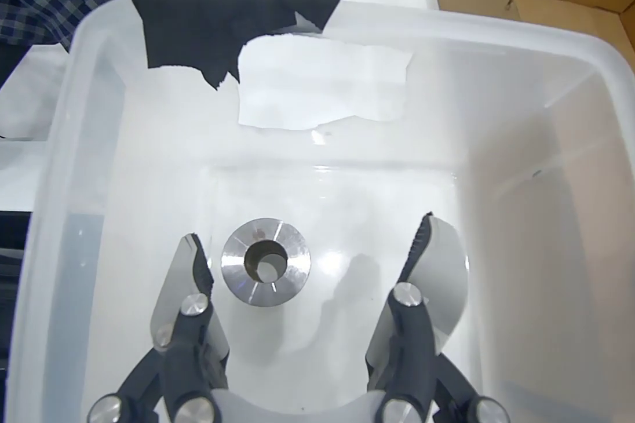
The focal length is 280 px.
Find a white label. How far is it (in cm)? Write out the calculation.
Location: (320, 86)
Endpoints: (239, 81), (405, 81)
Apparent span = 405 - 239 = 166 px
True span ~ 6.9 cm
Distance from the camera = focal length * true span / apparent span = 280 * 6.9 / 166 = 11.6 cm
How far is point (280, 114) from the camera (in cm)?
13.5
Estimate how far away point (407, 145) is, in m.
0.164
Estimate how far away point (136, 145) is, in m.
0.119
